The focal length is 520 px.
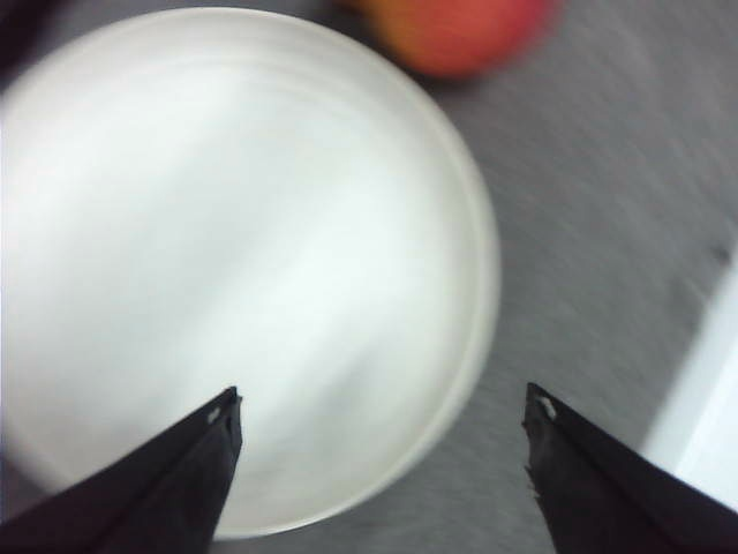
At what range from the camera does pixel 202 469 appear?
0.10 m

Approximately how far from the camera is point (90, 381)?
0.698ft

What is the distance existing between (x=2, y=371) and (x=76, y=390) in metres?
0.03

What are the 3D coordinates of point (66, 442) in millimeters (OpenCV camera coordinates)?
(-126, 66, 209)

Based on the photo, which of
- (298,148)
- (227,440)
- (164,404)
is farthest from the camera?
(298,148)

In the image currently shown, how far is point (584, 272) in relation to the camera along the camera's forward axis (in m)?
0.23

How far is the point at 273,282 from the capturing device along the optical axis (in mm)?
221

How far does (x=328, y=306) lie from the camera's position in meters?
0.22

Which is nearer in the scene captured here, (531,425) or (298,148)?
(531,425)

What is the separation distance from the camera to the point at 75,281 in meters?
0.22

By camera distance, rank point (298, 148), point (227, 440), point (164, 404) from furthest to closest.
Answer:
point (298, 148) > point (164, 404) > point (227, 440)

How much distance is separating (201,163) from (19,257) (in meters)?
0.08

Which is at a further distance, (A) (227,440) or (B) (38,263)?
(B) (38,263)

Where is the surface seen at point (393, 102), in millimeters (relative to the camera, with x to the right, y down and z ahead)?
(4, -79, 237)

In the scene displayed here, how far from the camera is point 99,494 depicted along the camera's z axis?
8.0 cm

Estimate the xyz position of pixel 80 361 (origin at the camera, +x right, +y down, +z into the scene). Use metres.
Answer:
(-0.123, 0.035, 0.214)

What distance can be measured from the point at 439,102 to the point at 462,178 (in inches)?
1.47

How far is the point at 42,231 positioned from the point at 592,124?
0.24 meters

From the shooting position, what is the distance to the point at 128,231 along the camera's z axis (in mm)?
222

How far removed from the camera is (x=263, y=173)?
0.23 meters

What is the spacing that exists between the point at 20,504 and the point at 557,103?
28.0 centimetres

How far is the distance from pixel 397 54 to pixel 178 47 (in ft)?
0.31
